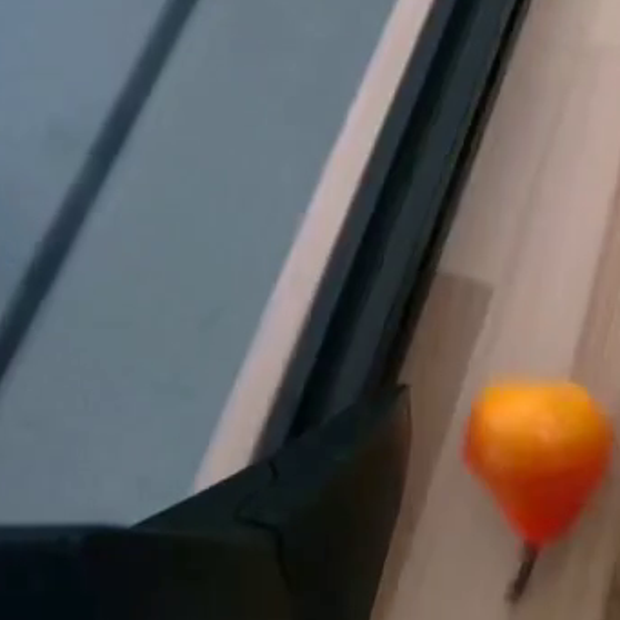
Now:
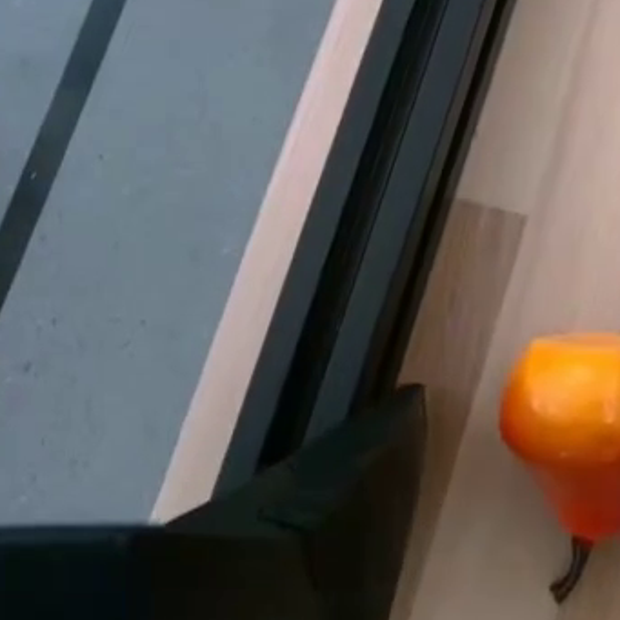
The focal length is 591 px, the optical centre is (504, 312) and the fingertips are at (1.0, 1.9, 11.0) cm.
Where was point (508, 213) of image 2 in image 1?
[478, 284]
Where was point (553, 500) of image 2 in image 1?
[508, 512]
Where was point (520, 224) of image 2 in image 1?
[488, 293]
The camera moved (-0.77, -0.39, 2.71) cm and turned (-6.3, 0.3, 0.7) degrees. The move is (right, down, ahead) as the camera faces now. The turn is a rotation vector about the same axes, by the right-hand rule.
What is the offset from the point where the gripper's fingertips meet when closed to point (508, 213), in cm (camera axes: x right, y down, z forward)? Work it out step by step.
In image 1: (478, 284)
Lens distortion: small
Without the rotation = (478, 284) rotated by (6.3, -0.3, -0.7) degrees = (474, 219)
Parallax in x = 474 - 508 = -34 px
Pixels from centre = 474 - 504 = -30 px
Depth = (focal length * move right - pixels from centre * move ahead) / parallax = (591 * (-0.77) - (-30) * 2.71) / (-34) = (-455.07 - (-81.3)) / (-34) = -373.77 / (-34) = 11.0 cm
Right of the camera = (x - centre x) * depth / focal length = (508 - 504) * 11.0 / 591 = 0.1 cm
Down from the camera = (y - centre y) * depth / focal length = (213 - 312) * 11.0 / 591 = -1.8 cm
Offset = (right, down, depth) - fingertips = (0.1, -1.8, 11.0) - (1.0, 1.9, 11.0) = (-0.9, -3.7, 0.0) cm
Is that point where the fingertips would close? no
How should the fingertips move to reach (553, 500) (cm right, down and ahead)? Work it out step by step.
In image 1: (508, 512)
Lens distortion: small
Without the rotation = (508, 512) rotated by (6.3, -0.3, -0.7) degrees = (507, 442)
Parallax in y = 442 - 500 = -58 px
Pixels from centre = 442 - 312 = 130 px
Depth = (focal length * move down - pixels from centre * move ahead) / parallax = (591 * (-0.39) - 130 * 2.71) / (-58) = (-230.49 - 352.3) / (-58) = -582.79 / (-58) = 10.0 cm
Right of the camera = (x - centre x) * depth / focal length = (553 - 504) * 10.0 / 591 = 0.8 cm
Down from the camera = (y - centre y) * depth / focal length = (500 - 312) * 10.0 / 591 = 3.2 cm
Offset = (right, down, depth) - fingertips = (0.8, 3.2, 10.0) - (1.0, 1.9, 11.0) = (-0.2, 1.3, -1.0) cm
Is that point where the fingertips would close? yes
